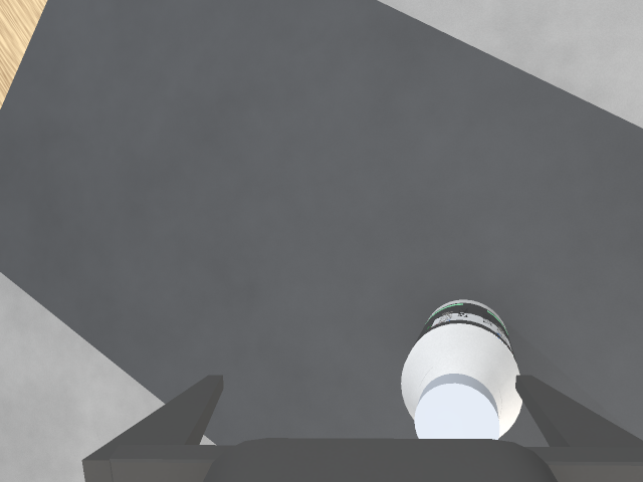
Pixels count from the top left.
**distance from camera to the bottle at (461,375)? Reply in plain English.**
The bottle at (461,375) sits about 18.9 centimetres away.

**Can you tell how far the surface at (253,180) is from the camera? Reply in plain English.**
35.8 centimetres.

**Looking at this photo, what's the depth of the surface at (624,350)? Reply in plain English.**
28.9 centimetres or so.

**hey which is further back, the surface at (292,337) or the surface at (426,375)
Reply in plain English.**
The surface at (292,337), by depth.

